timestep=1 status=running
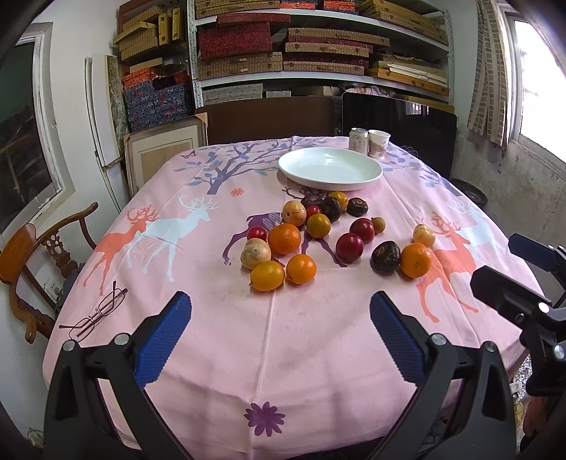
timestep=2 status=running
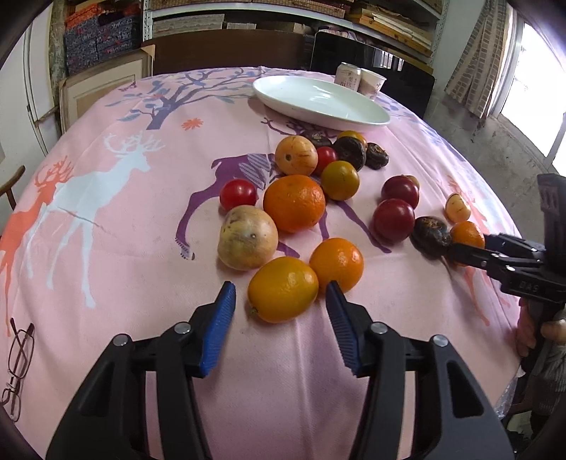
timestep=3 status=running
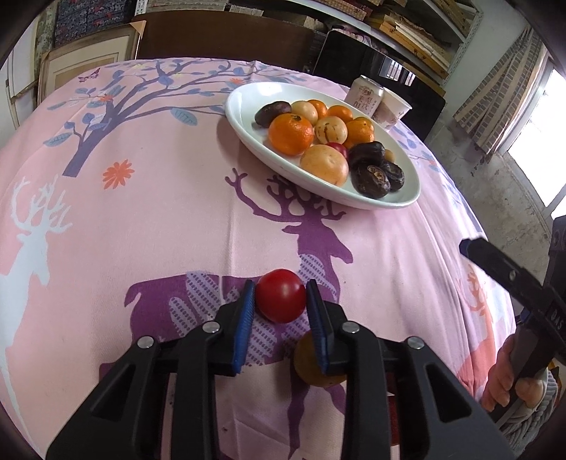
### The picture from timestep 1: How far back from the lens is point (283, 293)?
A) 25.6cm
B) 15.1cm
A

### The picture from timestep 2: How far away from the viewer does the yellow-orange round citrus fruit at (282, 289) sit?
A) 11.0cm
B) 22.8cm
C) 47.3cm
A

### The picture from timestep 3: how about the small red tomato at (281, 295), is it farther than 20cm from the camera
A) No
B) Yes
A

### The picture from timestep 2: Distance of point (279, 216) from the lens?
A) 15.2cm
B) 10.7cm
A

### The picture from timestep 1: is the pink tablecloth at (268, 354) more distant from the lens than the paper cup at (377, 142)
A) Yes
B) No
B

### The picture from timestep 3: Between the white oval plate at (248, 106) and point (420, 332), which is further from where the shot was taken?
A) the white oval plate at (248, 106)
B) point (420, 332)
A

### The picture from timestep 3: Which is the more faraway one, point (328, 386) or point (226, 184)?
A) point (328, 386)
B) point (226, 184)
B

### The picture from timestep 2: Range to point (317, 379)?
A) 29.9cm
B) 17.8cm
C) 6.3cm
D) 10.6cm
D

